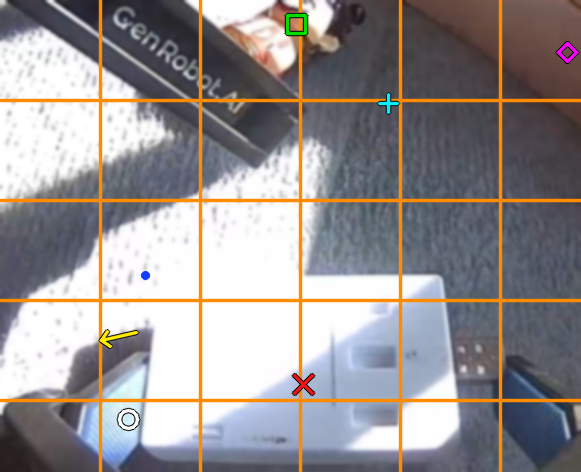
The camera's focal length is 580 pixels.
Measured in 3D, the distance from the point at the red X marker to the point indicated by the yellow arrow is seventy-three millimetres.
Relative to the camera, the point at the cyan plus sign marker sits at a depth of two hundred thirty-three millimetres.
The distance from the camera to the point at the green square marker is two hundred twenty millimetres.
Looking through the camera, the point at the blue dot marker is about one hundred eighty millimetres away.
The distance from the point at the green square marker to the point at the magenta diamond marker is one hundred seventeen millimetres.
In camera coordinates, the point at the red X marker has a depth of one hundred twenty-three millimetres.
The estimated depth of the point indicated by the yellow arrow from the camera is one hundred sixty-seven millimetres.
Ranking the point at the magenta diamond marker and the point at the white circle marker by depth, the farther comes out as the point at the magenta diamond marker.
